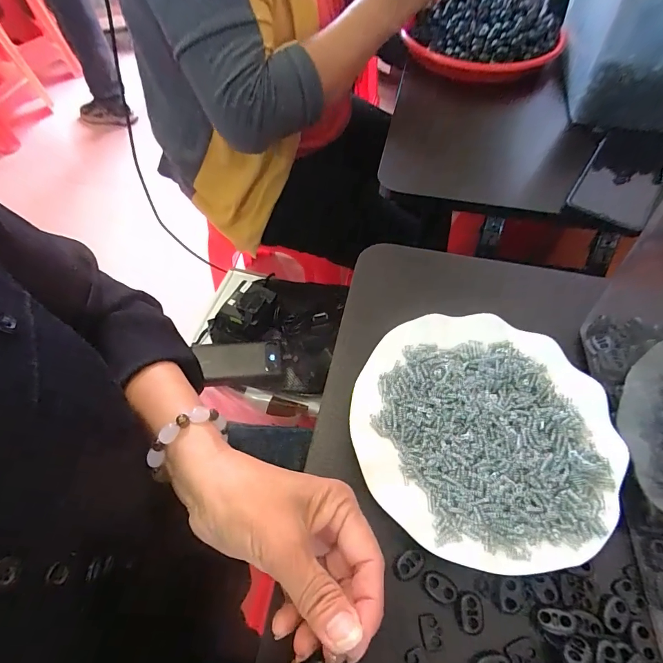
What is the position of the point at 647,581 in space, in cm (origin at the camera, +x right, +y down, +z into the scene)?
(19.7, 15.8, 23.8)

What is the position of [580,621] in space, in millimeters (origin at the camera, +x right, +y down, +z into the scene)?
(150, 176, 227)

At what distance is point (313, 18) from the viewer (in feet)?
2.008

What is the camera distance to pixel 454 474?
10.32 inches

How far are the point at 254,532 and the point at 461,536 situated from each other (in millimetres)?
134

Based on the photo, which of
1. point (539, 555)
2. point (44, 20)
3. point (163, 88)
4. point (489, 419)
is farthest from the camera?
point (44, 20)

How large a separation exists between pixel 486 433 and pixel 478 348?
0.247 ft

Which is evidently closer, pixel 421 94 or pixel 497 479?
pixel 497 479

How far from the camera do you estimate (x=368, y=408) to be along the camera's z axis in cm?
28.5

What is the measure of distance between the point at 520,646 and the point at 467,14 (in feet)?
2.590

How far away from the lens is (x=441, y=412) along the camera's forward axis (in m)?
0.285

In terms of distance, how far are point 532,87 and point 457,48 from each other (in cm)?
12.3

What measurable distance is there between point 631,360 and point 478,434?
0.138 meters

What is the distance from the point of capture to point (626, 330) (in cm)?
32.8

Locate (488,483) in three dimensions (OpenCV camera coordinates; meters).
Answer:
(0.104, 0.102, 0.253)

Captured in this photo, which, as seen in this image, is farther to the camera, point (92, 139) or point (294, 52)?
point (92, 139)

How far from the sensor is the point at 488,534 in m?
0.238

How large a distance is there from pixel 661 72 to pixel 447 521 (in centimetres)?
56.5

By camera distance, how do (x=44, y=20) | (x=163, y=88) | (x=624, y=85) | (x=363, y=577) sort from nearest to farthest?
(x=363, y=577) → (x=624, y=85) → (x=163, y=88) → (x=44, y=20)

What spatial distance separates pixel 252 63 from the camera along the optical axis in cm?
48.6

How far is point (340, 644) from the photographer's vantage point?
0.536 ft

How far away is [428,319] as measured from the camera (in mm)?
324

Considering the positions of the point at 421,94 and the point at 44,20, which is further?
the point at 44,20
